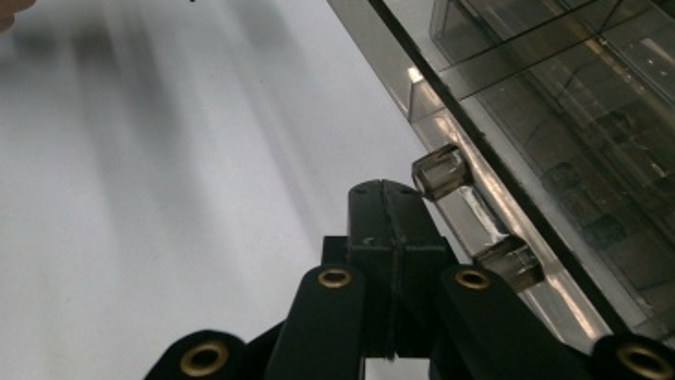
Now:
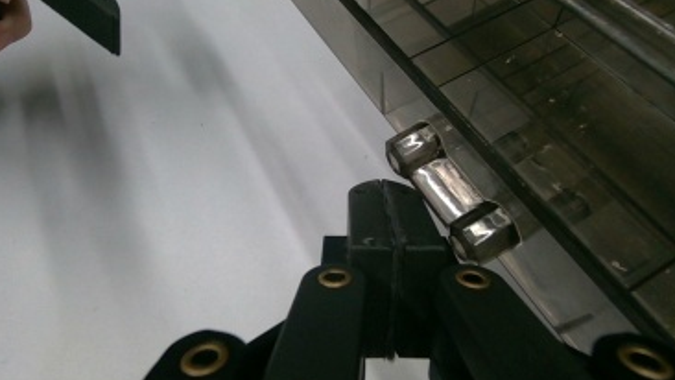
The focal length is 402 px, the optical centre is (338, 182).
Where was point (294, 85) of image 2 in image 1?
[357, 48]
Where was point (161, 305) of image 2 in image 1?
[222, 259]
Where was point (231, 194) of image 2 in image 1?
[292, 154]
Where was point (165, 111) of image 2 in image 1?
[222, 65]
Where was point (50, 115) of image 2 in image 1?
[104, 60]
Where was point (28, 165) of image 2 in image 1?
[83, 109]
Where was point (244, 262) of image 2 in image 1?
[306, 223]
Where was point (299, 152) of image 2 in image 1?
[363, 117]
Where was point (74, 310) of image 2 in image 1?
[135, 257]
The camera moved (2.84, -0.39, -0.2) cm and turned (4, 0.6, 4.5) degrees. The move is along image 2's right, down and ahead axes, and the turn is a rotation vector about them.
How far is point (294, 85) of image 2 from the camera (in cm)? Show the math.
Same point in image 1: (357, 48)
Lens distortion: small
With the camera's turn undone = (357, 48) rotated by (-4, -0.6, -4.5) degrees = (343, 78)
Disparity in x = 343 - 294 = 49 px
Pixels from centre = 343 - 338 = 5 px
Depth = (focal length * move right - pixels from centre * move ahead) / disparity = (402 * 2.84 - 5 * (-0.2)) / 49 = (1141.68 - (-1)) / 49 = 1142.68 / 49 = 23.3 cm
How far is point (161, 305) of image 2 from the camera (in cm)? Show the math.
Same point in image 1: (222, 259)
Lens distortion: small
With the camera's turn undone = (222, 259) rotated by (-4, -0.6, -4.5) degrees = (223, 298)
Disparity in x = 223 - 161 = 62 px
Pixels from centre = 223 - 338 = -115 px
Depth = (focal length * move right - pixels from centre * move ahead) / disparity = (402 * 2.84 - (-115) * (-0.2)) / 62 = (1141.68 - 23) / 62 = 1118.68 / 62 = 18.0 cm
